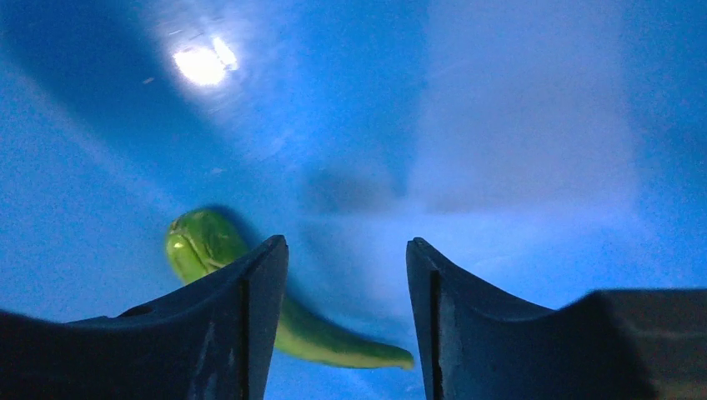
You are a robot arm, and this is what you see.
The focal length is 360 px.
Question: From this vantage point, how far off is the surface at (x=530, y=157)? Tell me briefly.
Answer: Roughly 5.9 in.

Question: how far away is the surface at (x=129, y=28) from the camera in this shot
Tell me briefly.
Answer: Roughly 4.5 in from the viewpoint.

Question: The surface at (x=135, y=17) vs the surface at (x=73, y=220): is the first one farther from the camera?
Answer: Nope.

